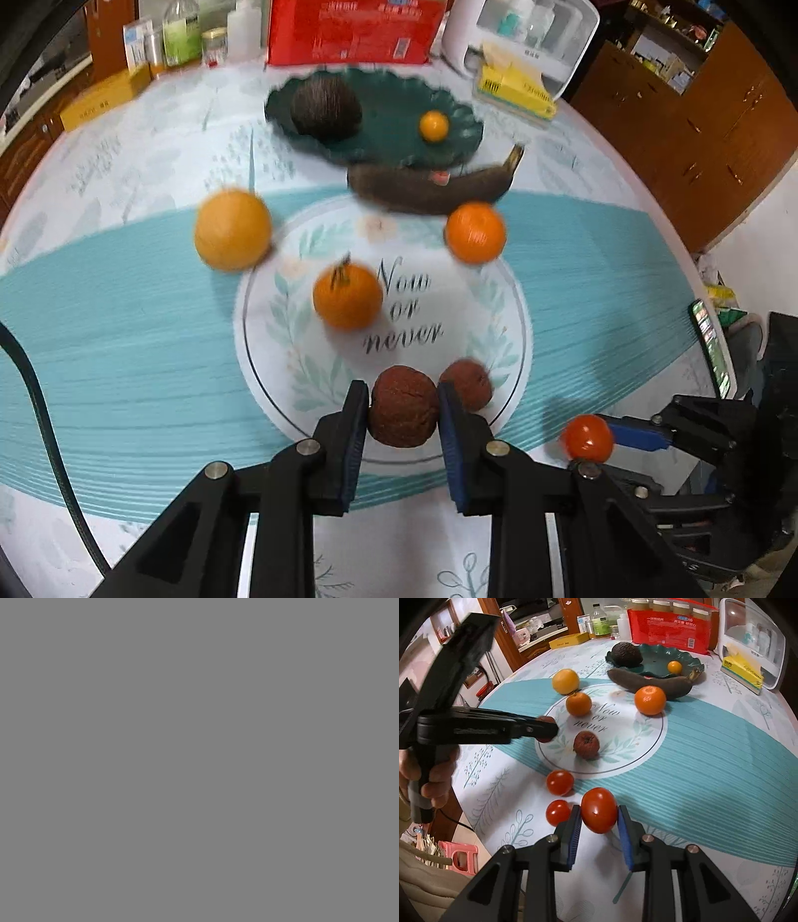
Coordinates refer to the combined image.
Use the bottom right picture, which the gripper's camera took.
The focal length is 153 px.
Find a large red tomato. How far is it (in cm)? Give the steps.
Location: (598, 810)
Opposite edges: (599, 787), (599, 834)
Apparent size = 834 − 787 = 47 px
Real size ≈ 3.7 cm
Distance = focal length × real size / apparent size = 153 × 3.7 / 47 = 12.0 cm
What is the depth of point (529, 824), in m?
0.154
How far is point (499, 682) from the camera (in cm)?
112.4
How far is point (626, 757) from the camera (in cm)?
17.4
